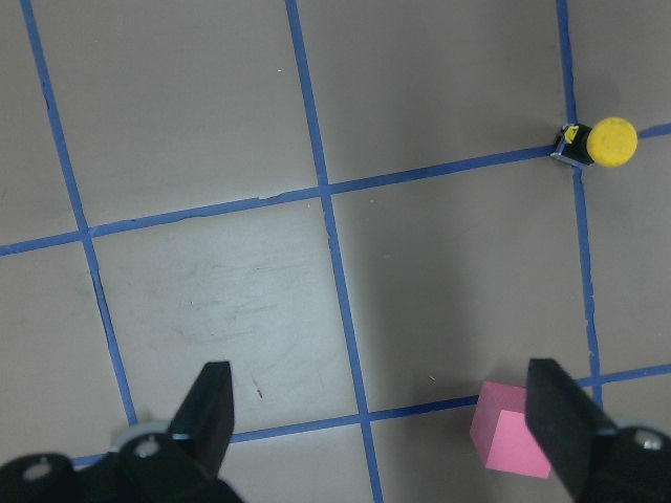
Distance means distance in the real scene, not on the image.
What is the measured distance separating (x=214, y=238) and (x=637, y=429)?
0.42 m

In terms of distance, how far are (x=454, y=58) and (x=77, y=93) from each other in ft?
1.15

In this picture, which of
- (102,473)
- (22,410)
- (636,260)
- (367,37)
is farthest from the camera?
(22,410)

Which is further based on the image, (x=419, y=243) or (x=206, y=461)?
(x=419, y=243)

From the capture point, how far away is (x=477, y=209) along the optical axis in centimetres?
46.8

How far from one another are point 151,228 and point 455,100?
0.31 m

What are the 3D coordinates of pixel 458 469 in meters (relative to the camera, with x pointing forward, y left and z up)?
(0.512, -0.120, -0.231)

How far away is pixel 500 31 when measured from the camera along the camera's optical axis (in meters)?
0.44

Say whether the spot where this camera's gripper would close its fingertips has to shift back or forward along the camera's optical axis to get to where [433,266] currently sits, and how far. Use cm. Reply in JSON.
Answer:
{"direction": "forward", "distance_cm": 31.8}

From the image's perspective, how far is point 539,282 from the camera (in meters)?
0.48

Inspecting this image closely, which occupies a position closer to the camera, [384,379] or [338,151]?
[338,151]

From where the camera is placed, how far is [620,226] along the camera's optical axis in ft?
1.54

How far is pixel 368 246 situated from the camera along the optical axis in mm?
475

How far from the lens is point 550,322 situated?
485 mm

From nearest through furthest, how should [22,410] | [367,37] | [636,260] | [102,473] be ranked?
[102,473], [367,37], [636,260], [22,410]

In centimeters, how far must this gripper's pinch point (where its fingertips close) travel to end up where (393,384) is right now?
35.4

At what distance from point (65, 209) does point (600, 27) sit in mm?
526

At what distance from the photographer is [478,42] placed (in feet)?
1.46

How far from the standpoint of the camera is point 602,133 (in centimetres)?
37.6

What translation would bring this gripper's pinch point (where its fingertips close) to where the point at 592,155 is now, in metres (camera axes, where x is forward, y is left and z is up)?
(0.226, -0.184, 0.113)

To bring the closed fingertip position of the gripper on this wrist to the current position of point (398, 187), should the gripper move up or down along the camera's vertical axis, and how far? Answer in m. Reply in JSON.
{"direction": "up", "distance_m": 0.098}

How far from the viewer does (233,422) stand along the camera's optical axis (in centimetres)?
14.4

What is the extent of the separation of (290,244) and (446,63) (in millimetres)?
221

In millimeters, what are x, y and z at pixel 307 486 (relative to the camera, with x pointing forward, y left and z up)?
(518, 39, -251)

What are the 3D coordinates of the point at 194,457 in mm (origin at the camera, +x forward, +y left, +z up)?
(108, 33, -46)

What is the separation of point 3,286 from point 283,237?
0.28 m
